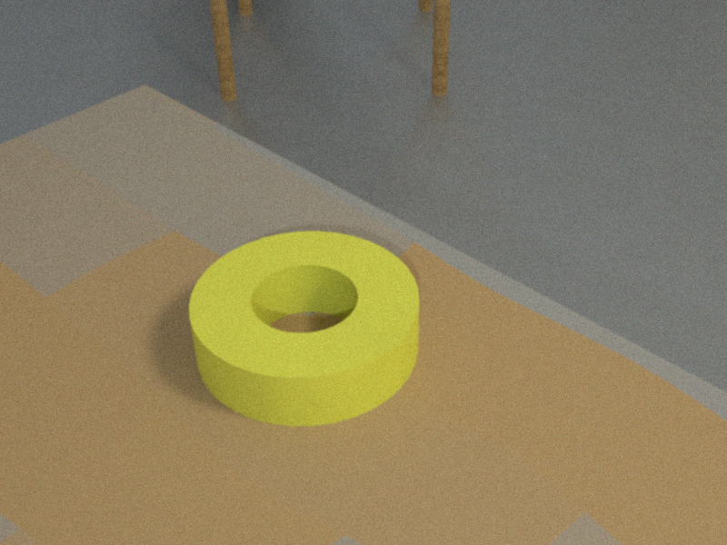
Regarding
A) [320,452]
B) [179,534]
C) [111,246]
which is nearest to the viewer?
[179,534]

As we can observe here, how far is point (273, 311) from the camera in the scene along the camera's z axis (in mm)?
306

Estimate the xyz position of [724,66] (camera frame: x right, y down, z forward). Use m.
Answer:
(0.675, -0.385, 1.807)

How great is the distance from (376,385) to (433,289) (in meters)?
0.058

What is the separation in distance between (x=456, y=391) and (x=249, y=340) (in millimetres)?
62

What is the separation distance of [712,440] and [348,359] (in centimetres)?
10.3

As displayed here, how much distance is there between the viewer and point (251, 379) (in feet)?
0.871

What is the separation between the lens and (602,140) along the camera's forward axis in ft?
5.257

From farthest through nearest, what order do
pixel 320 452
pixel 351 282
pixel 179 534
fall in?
pixel 351 282
pixel 320 452
pixel 179 534

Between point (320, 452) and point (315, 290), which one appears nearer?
point (320, 452)

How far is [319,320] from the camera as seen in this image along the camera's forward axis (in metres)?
0.309

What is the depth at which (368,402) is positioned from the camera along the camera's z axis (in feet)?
0.903

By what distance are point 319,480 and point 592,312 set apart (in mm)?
1046

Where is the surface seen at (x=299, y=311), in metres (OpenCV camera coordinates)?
(-0.021, 0.012, 0.312)

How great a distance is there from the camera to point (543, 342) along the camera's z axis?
29.9cm

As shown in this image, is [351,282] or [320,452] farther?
[351,282]

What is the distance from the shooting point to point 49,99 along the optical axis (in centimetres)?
175.4

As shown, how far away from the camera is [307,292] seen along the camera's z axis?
1.009 feet

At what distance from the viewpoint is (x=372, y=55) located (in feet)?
6.142

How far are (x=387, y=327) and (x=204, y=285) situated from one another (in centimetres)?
5.9

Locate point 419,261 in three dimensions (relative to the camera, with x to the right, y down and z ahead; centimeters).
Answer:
(1.9, -0.4, 33.3)
